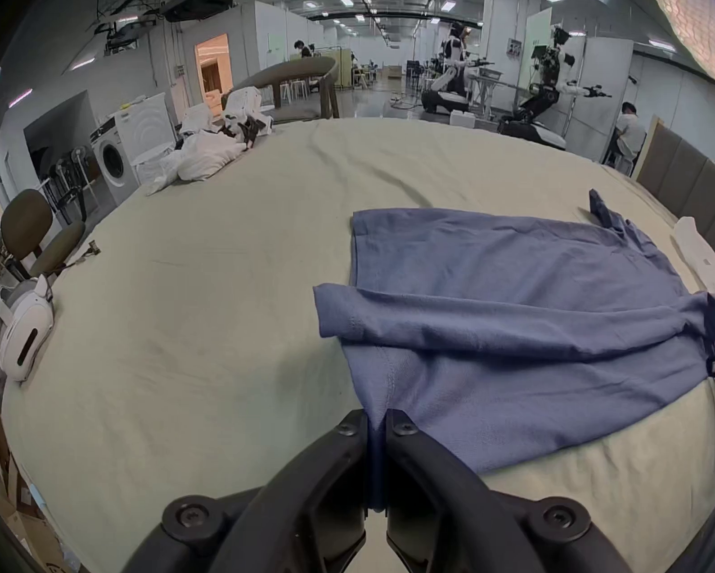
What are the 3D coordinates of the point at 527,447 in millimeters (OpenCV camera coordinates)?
(113, 107, 122)

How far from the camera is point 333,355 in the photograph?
0.626 ft

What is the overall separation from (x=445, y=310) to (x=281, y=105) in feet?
5.855

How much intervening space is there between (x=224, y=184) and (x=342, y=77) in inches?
295.02

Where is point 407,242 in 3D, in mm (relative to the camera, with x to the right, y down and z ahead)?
(55, -49, 275)

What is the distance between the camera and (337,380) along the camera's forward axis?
177 millimetres

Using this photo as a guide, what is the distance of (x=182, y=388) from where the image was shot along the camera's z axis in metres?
0.173

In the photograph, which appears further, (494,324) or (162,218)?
(162,218)

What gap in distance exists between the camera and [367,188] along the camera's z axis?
0.370 m

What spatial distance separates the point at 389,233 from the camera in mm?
286

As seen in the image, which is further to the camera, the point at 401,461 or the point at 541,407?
the point at 541,407

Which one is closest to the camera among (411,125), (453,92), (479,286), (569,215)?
(479,286)

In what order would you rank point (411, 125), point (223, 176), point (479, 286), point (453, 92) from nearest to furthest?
point (479, 286)
point (223, 176)
point (411, 125)
point (453, 92)

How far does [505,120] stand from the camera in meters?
1.990

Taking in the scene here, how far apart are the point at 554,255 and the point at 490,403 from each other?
0.735 ft

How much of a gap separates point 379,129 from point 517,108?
2.394m

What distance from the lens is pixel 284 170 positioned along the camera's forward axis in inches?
17.66

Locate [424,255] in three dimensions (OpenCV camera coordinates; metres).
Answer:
(0.070, -0.033, 0.257)

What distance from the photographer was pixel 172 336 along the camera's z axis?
208mm

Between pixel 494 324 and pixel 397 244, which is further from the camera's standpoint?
pixel 397 244

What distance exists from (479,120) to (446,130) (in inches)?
126.84

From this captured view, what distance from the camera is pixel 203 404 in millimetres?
164

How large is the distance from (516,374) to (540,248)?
194mm
